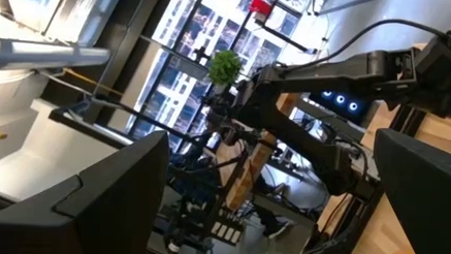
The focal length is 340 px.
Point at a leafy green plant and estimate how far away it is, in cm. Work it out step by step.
Pixel: (226, 63)
Opposite edges: (225, 51), (225, 84)
Span in the image = 84 - 51 = 33 px
Actual span ~ 18.7 cm
Distance = focal length * actual span / span in the image = 340 * 18.7 / 33 = 192.7 cm
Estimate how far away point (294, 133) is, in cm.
68.6
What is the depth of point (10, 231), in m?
0.04
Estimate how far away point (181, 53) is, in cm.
424.4
